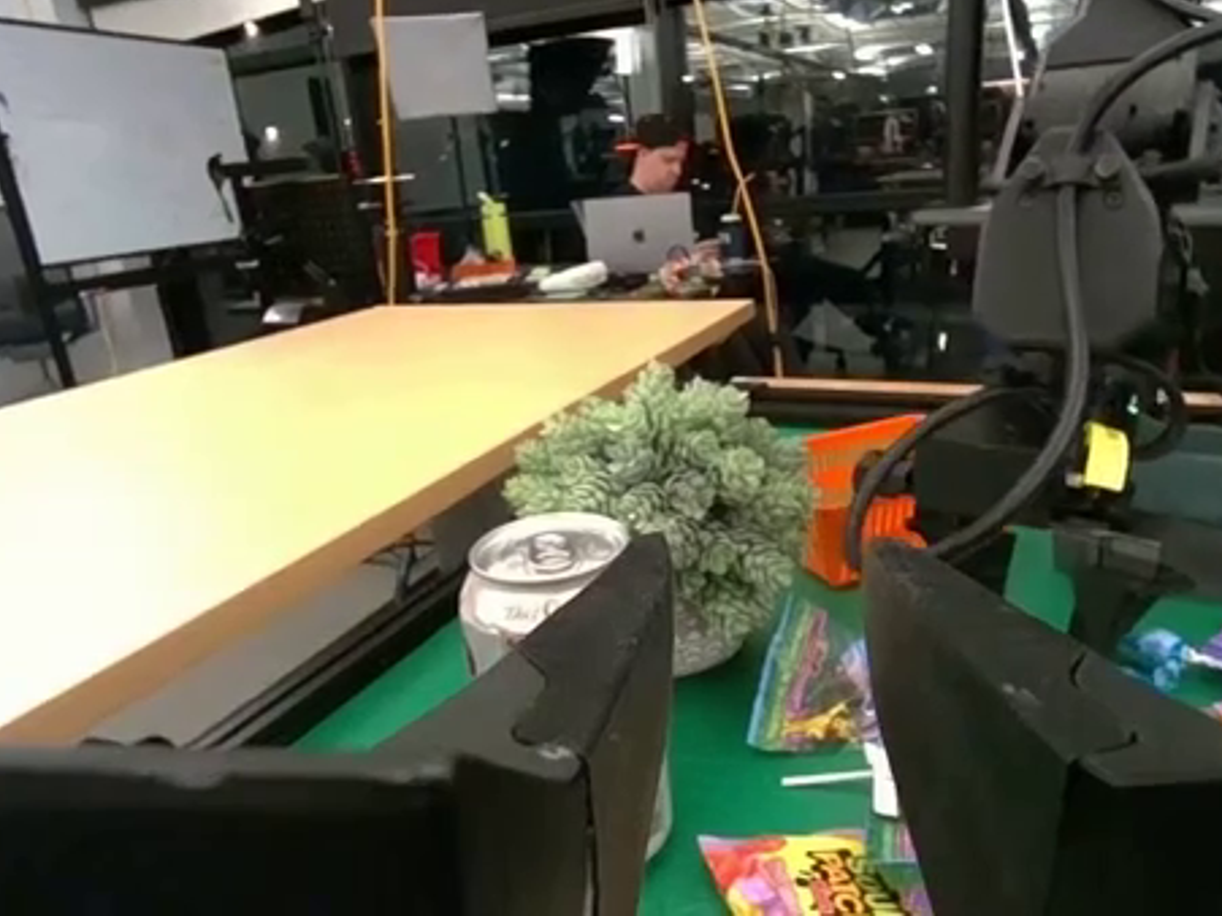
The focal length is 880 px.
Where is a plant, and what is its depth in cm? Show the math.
Position in the image: (659, 459)
Opposite edges: (570, 415), (795, 555)
Size in pixels = sqrt((795 - 570)^2 + (555 - 415)^2) = 265 px
Actual size: about 12.4 cm
Depth = focal length * actual size / size in pixels = 880 * 12.4 / 265 = 41.2 cm
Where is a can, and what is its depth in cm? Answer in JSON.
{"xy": [543, 554], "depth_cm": 29.8}
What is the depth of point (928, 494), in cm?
35.3
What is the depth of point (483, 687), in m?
0.069
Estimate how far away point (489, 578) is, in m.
0.287
